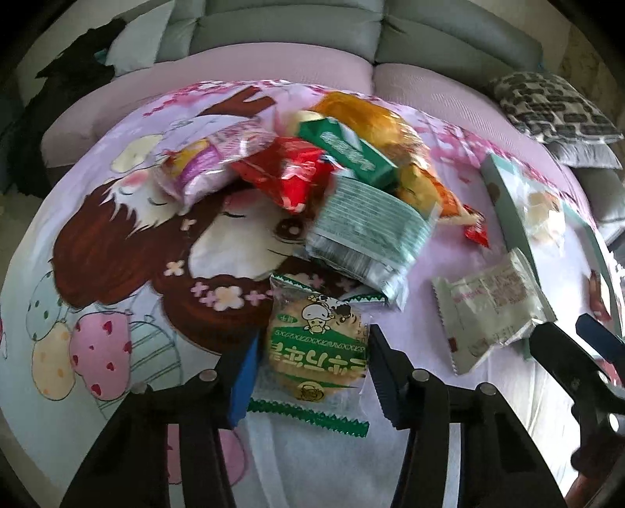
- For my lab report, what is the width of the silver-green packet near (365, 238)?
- Approximately 0.059 m.
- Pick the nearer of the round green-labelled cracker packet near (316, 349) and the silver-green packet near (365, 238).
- The round green-labelled cracker packet.
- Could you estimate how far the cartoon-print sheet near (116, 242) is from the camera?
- About 0.137 m from the camera.
